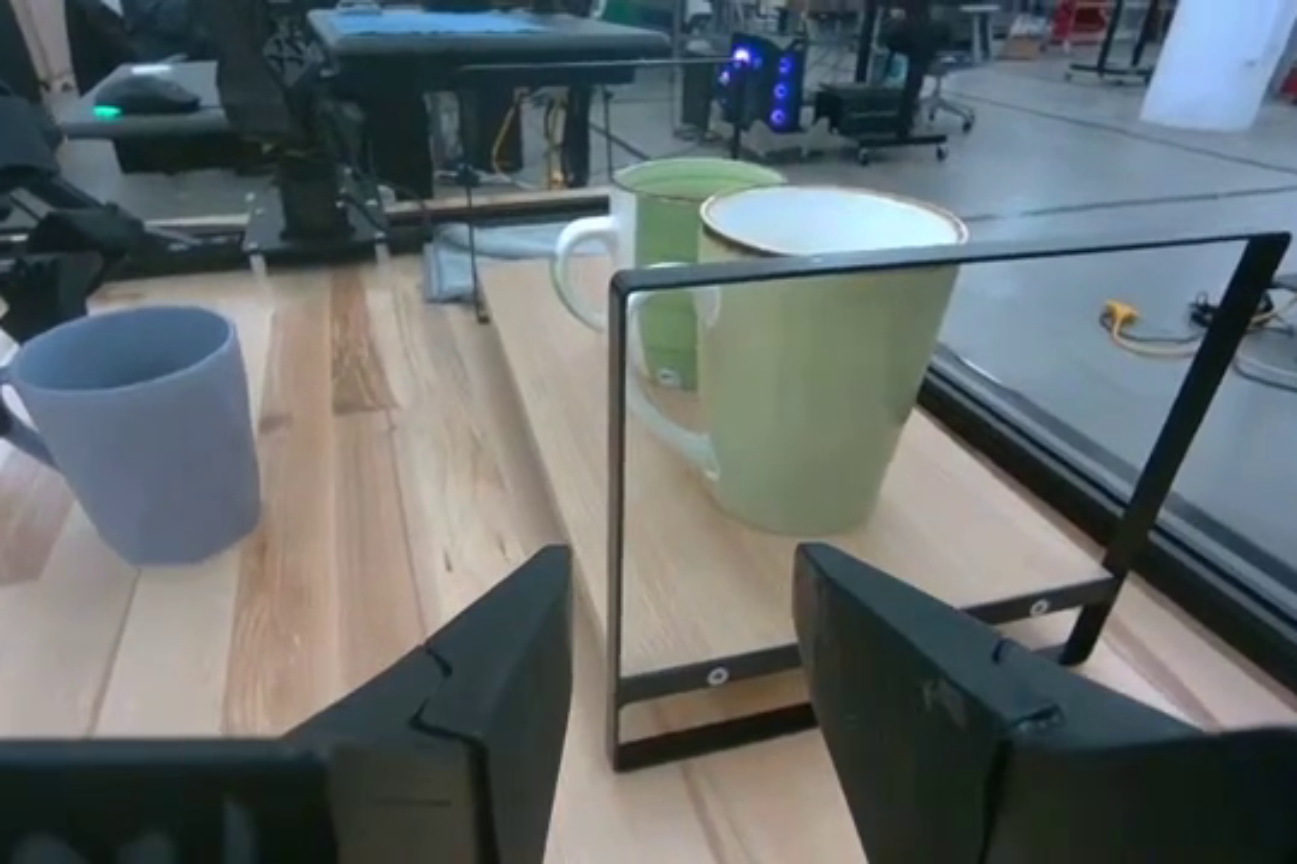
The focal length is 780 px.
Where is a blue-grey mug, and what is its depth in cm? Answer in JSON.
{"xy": [176, 417], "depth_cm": 32.4}
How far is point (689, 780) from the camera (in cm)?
27.2
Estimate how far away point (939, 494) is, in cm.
34.1
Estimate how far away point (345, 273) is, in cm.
69.0
